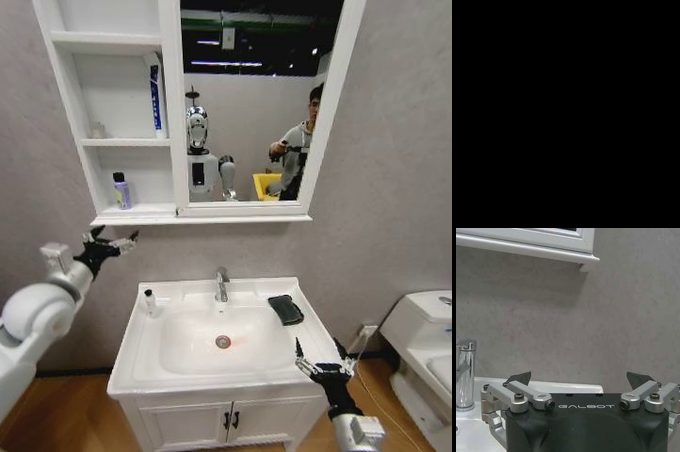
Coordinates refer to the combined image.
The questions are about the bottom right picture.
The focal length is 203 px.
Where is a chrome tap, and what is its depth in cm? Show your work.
Position in the image: (466, 375)
Edges: (457, 410), (460, 340)
Size in pixels = sqrt((460 - 457)**2 + (410 - 340)**2) = 70 px
Physical size ~ 19.1 cm
Depth = focal length * physical size / size in pixels = 203 * 19.1 / 70 = 55.4 cm
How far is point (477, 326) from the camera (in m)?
0.61
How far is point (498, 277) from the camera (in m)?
0.61
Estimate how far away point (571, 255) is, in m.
0.53
